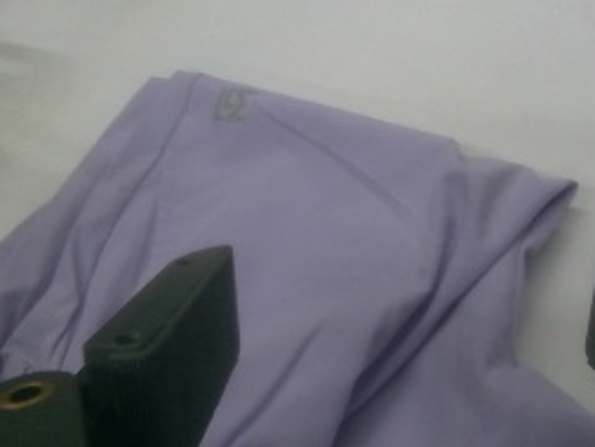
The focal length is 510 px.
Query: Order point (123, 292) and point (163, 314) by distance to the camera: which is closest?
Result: point (163, 314)
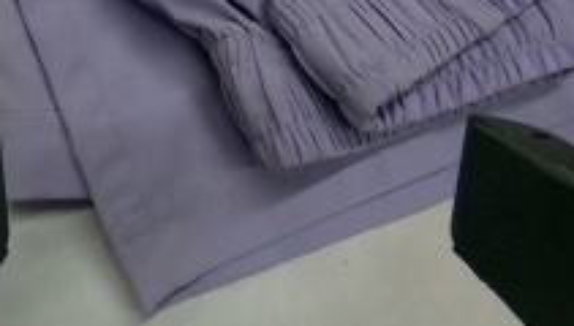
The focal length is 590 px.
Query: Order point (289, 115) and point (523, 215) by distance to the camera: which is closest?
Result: point (523, 215)
